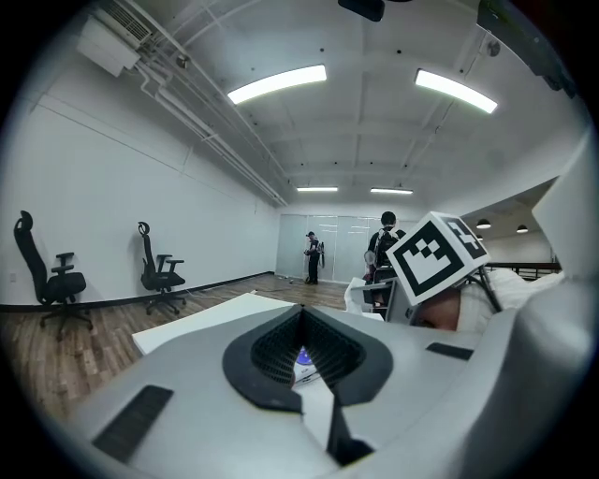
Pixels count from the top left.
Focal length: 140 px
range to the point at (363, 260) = 4.36 metres
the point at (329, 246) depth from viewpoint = 4.71 metres
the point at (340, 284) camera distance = 4.35 metres
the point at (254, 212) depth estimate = 3.95 metres
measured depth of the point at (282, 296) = 2.83 metres
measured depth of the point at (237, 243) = 3.37 metres
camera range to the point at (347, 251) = 4.53 metres
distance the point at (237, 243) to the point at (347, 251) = 3.37 metres
